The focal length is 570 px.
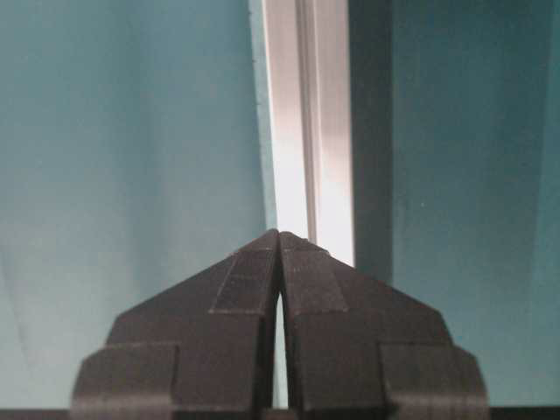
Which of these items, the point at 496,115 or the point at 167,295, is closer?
the point at 167,295

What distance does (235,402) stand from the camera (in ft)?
0.261

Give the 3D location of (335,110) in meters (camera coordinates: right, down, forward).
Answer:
(0.021, -0.038, 0.201)

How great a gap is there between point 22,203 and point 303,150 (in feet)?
0.474

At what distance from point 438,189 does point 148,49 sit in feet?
0.467

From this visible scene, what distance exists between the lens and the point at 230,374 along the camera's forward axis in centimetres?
8.0

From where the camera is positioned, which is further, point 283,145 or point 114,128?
point 114,128

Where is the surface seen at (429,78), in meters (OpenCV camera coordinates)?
(0.065, -0.059, 0.241)

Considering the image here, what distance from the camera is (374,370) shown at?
78 mm

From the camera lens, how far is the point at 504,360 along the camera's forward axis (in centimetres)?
28.4

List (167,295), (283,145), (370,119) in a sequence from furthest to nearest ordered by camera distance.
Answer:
(370,119), (283,145), (167,295)

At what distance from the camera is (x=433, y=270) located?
0.270 metres

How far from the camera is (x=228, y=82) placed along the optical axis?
24.8cm

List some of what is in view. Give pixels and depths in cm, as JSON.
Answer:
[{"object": "rail", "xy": [306, 115], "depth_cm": 20.4}]

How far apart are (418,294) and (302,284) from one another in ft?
0.594

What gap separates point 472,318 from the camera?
0.909ft

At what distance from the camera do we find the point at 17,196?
26.7cm

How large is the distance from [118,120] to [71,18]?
4.6 cm
